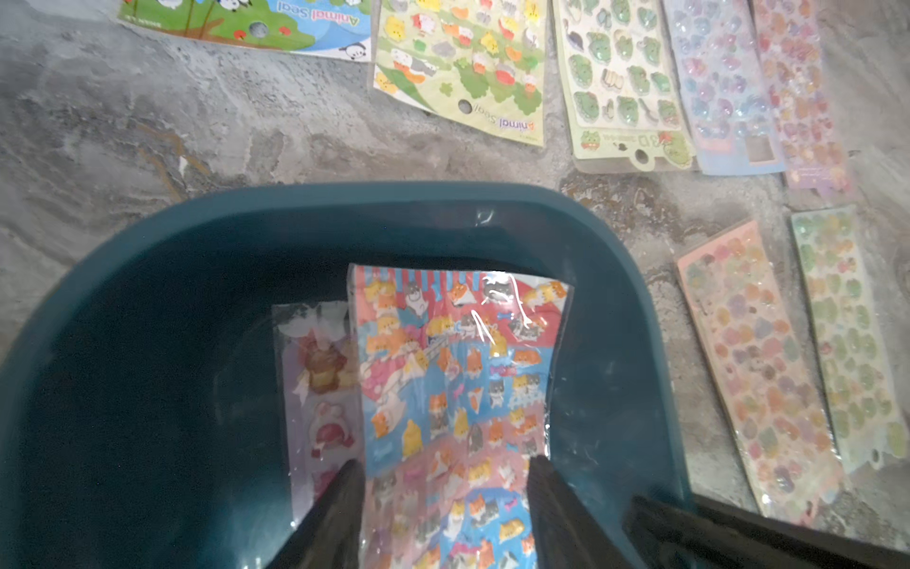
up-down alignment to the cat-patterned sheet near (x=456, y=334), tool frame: up by 1.8 centimetres
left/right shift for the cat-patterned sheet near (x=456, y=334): right by 0.4 centimetres
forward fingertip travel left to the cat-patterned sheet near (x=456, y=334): 4.1 centimetres
